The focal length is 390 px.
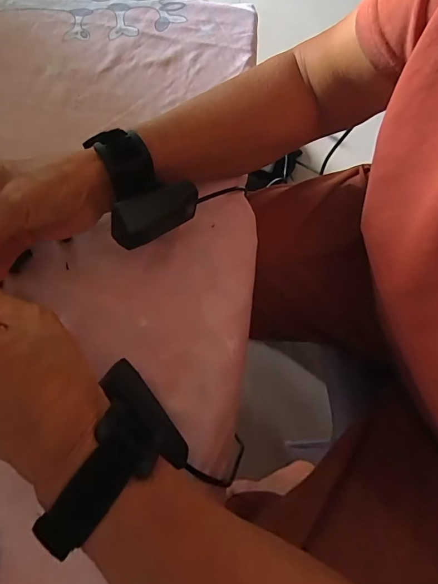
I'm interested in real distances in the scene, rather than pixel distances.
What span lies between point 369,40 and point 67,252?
291mm

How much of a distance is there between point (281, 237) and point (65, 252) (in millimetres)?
199

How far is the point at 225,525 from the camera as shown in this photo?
0.252 meters

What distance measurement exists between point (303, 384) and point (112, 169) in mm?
628

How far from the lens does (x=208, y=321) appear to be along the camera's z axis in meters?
0.337

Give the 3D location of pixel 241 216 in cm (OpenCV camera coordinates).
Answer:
(1.9, -7.2, 35.5)

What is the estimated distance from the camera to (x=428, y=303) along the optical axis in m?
0.294

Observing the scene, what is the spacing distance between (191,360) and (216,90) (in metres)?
0.223

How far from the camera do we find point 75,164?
26.1 centimetres

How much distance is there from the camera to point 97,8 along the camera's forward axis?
372 mm

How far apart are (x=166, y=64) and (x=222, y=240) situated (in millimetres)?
206

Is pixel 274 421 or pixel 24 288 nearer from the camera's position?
pixel 24 288

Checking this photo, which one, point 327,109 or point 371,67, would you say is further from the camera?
point 327,109

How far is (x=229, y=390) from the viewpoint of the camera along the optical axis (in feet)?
1.084

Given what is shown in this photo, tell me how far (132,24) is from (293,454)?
70.1cm

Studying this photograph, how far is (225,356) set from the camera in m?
0.333

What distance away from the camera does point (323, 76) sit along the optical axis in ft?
0.983

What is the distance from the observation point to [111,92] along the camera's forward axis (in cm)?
35.8

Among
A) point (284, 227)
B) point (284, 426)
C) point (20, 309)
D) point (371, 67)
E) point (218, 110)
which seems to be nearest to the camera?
point (20, 309)

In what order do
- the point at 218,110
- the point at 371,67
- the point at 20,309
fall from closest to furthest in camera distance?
the point at 20,309 < the point at 371,67 < the point at 218,110

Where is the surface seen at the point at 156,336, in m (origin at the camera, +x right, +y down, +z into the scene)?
(-0.052, 0.028, 0.328)

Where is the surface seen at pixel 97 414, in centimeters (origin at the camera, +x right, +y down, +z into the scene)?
(-6.8, 5.9, 23.6)

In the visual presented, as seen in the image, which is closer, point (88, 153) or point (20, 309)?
point (20, 309)
